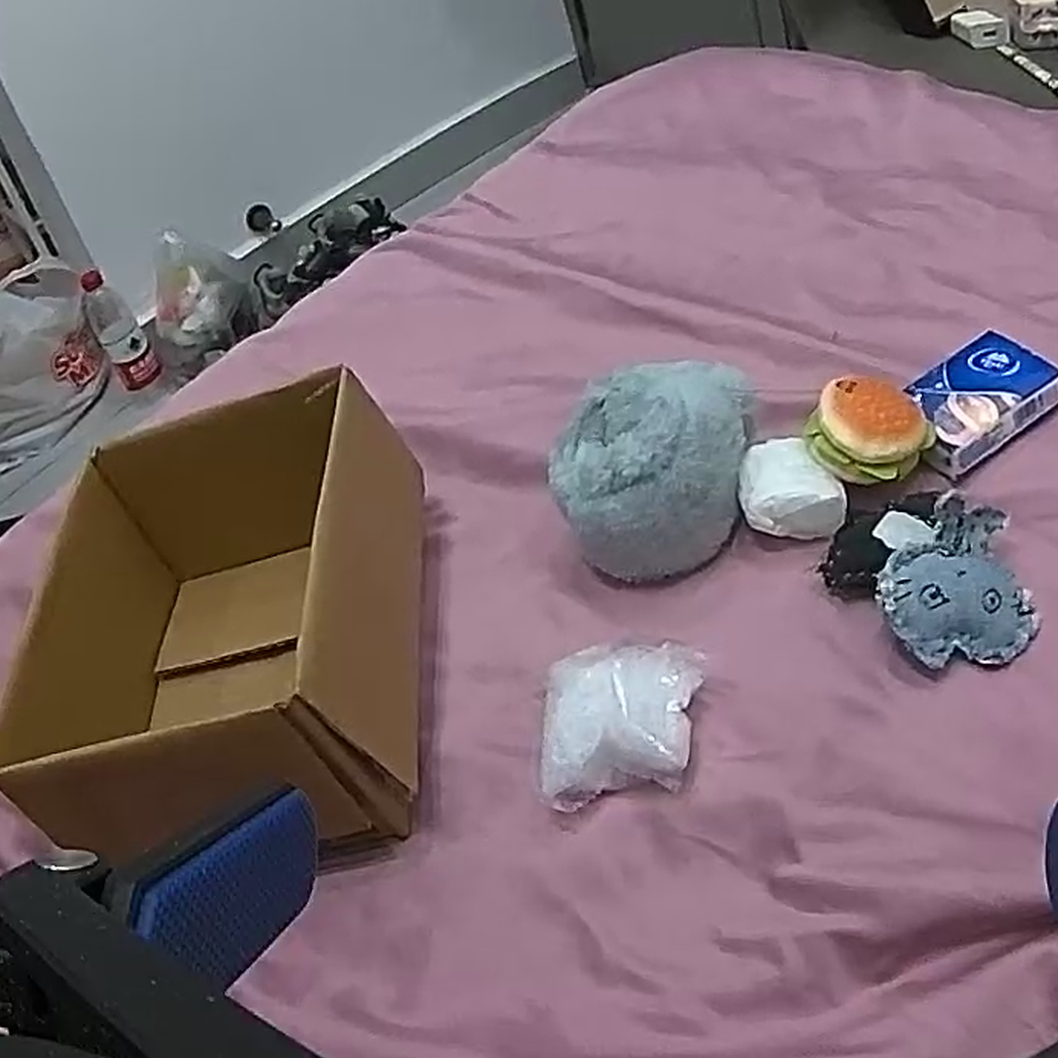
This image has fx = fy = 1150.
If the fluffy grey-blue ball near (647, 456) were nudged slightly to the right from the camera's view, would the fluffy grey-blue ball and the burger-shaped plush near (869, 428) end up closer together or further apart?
Closer together

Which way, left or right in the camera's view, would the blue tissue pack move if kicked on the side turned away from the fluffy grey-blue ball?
Left

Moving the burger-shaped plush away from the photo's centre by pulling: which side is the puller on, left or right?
Right

